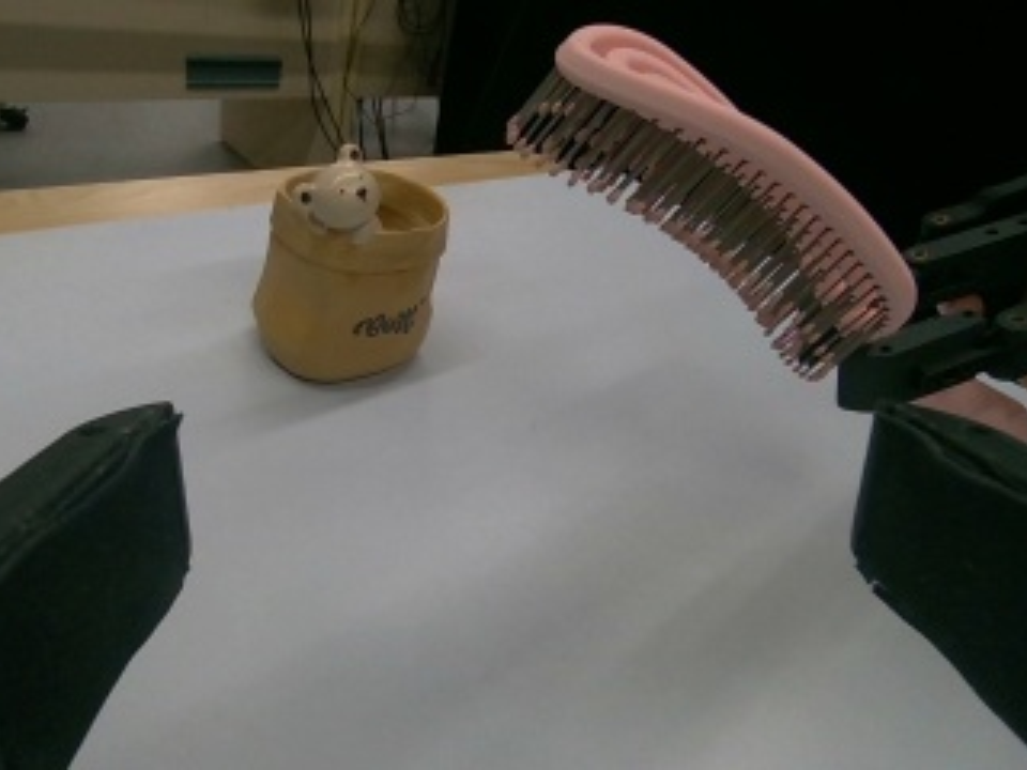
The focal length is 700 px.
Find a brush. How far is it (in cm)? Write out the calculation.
Pixel: (714, 178)
Endpoints: (683, 246), (773, 132)
Span in the image = √((773 − 683)² + (246 − 132)²) = 145 px
Actual span ≈ 3.2 cm
Depth = focal length × actual span ÷ span in the image = 700 × 3.2 ÷ 145 = 15.4 cm
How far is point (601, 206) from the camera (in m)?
0.60
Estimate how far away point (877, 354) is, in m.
0.20
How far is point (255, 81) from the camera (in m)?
1.53
